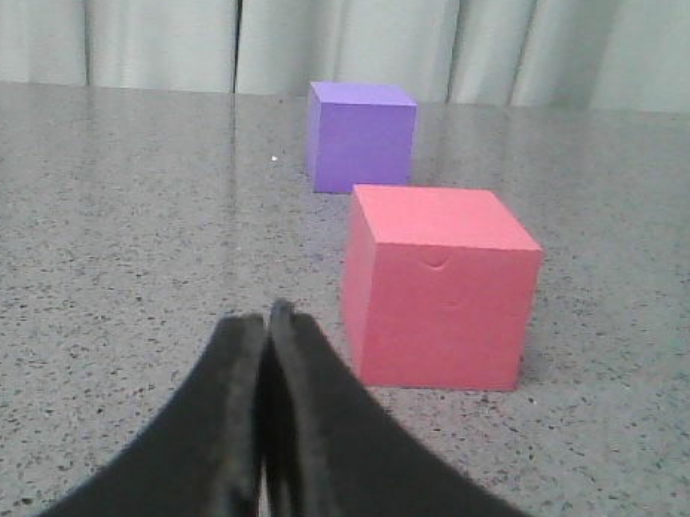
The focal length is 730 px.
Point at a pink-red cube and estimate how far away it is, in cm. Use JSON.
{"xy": [439, 278], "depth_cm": 25.9}
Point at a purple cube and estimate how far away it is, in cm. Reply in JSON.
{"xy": [360, 131], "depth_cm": 45.6}
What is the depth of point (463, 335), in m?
0.268
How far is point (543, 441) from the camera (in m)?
0.252
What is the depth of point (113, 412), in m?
0.254
